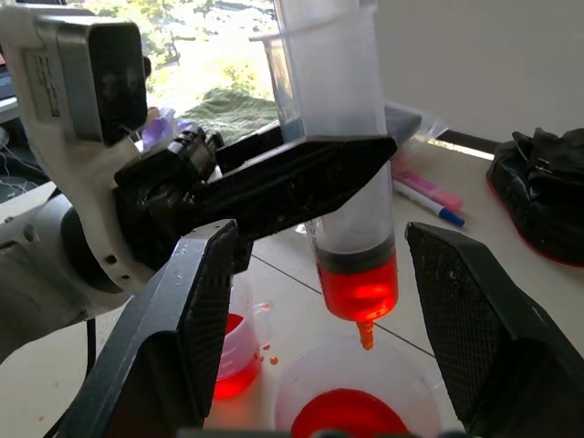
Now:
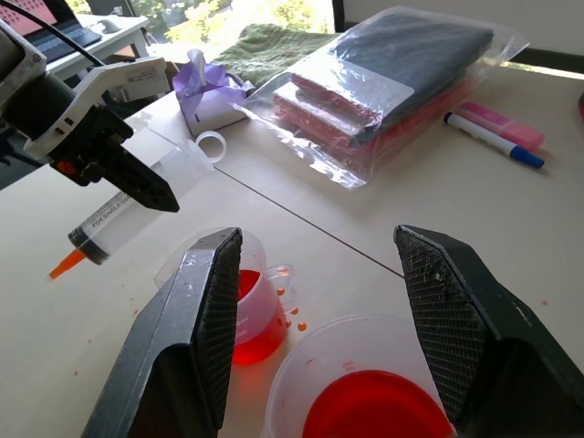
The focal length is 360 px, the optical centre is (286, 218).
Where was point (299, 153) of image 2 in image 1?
hidden
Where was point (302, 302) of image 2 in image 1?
[274, 339]
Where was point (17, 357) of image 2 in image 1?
out of view
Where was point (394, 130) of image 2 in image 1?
hidden
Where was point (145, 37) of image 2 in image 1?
hidden
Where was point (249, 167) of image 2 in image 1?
hidden
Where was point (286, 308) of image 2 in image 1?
[261, 343]
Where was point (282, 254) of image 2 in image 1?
[252, 296]
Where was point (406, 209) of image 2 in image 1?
hidden
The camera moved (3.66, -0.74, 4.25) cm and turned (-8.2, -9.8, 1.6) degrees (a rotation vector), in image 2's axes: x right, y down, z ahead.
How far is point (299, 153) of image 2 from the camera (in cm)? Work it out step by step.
Same point in image 1: hidden, so can't triangulate
Depth ≈ 42.5 cm
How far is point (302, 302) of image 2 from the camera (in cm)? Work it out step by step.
Same point in image 1: (274, 339)
Lens distortion: small
With the camera's turn undone = (274, 339) rotated by (8.2, 9.8, -1.6) degrees = (338, 284)
Parallax in x = 338 − 302 = 36 px
Pixels from centre = 338 − 286 = 52 px
Depth = (focal length × move right − pixels from centre × move ahead) ÷ parallax = (360 × 3.66 − 52 × 4.25) ÷ 36 = (1317.6 − 221) ÷ 36 = 1096.6 ÷ 36 = 30.5 cm
